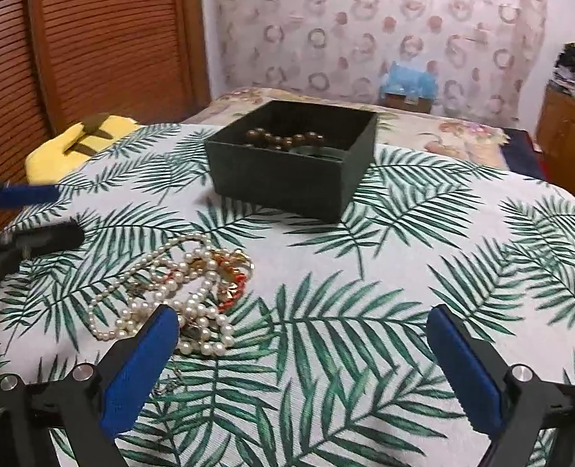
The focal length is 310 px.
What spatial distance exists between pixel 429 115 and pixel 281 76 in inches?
49.14

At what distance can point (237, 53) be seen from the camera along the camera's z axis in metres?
1.998

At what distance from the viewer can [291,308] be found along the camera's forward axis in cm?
18.8

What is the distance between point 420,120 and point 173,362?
1.314 m

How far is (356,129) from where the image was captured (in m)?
0.306

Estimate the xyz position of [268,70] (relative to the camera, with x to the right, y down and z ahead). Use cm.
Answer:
(-15.3, -119.8, 202.6)

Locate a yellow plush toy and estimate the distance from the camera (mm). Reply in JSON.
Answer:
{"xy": [81, 136], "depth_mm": 611}

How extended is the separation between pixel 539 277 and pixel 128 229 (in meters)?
0.360

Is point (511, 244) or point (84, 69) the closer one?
point (511, 244)

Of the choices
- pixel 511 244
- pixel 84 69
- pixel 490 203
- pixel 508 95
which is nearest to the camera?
pixel 511 244

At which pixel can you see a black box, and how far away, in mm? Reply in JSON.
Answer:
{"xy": [292, 159], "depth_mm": 223}

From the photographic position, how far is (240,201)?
280 mm

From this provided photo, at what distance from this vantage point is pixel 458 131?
108.7 cm

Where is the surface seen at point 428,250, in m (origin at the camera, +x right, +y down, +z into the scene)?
(0.107, 0.013, 0.217)

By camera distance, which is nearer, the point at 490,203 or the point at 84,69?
the point at 490,203

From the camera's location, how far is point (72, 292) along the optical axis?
0.200 metres

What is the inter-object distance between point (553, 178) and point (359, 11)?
163.5 centimetres

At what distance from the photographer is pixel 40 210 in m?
0.299

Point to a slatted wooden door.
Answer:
(56, 13)

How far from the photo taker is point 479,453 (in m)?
0.102
